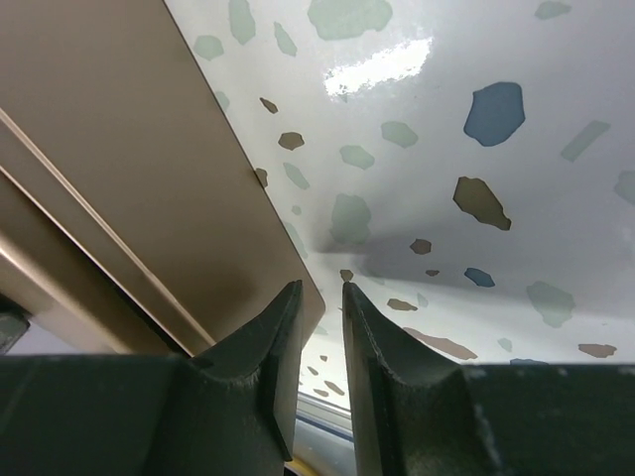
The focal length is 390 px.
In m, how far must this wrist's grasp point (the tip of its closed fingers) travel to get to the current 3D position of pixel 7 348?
0.200

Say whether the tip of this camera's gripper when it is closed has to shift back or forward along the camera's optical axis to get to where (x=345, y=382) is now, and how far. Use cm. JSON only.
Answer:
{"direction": "forward", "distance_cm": 11.1}

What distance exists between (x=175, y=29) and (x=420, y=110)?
74 millimetres

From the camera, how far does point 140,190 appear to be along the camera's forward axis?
0.106 m

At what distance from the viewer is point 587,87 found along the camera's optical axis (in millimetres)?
72

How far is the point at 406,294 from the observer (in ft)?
0.496

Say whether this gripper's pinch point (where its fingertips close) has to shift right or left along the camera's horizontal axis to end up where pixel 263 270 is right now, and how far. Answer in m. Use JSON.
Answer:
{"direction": "left", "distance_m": 0.023}

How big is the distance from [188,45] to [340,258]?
9.0cm

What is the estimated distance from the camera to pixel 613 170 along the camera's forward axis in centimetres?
8.1

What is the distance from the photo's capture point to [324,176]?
126 millimetres

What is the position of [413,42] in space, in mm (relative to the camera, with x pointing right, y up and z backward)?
(19, 43, -82)

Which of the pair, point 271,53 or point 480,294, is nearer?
point 271,53

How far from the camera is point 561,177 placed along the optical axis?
0.087 m

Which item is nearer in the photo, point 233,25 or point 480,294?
point 233,25

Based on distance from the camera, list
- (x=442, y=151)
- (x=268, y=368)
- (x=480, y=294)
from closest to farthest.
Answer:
(x=268, y=368) → (x=442, y=151) → (x=480, y=294)

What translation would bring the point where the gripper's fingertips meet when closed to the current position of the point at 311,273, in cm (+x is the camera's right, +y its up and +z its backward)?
(-0.5, 0.5, -2.7)

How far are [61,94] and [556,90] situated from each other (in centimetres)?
10.7

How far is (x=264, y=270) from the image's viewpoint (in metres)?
0.152

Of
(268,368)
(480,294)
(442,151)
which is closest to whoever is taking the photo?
(268,368)

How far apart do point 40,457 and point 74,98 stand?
0.089 meters

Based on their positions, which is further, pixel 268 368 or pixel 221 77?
pixel 221 77

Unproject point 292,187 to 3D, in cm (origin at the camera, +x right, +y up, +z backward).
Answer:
(-1.2, 2.0, -13.9)

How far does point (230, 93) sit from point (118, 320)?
0.077 metres

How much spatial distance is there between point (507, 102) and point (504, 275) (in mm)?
56

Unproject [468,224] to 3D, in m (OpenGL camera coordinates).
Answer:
(0.041, 0.006, -0.111)

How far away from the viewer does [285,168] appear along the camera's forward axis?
13.3 cm

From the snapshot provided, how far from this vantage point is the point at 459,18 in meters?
0.075
